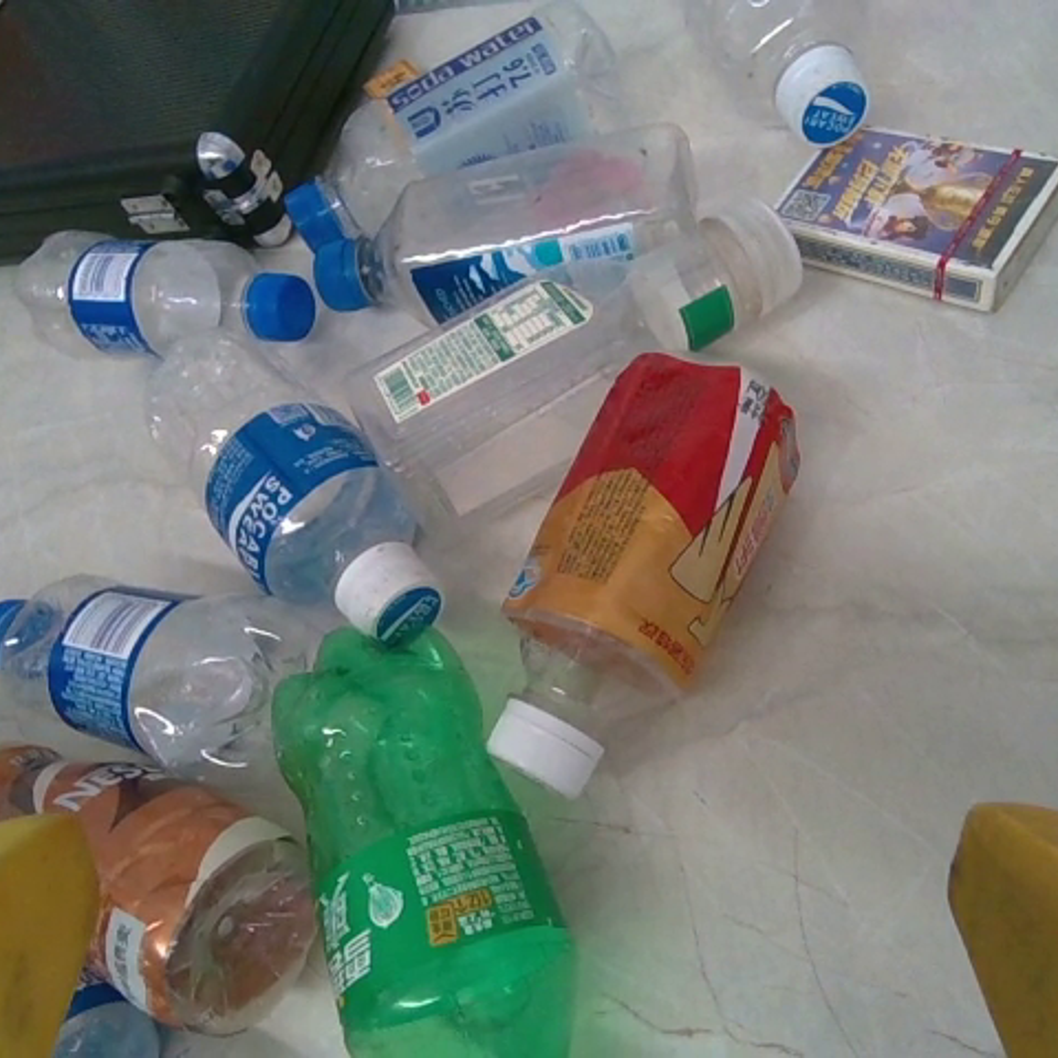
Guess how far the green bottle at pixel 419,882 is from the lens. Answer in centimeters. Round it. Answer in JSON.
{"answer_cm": 21}
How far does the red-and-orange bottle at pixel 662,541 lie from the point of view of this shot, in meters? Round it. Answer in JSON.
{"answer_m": 0.24}
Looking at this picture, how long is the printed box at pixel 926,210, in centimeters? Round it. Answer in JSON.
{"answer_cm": 9}
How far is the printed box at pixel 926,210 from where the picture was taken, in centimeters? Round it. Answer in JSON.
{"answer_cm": 31}
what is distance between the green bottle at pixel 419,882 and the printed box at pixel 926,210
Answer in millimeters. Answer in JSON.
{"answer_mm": 282}
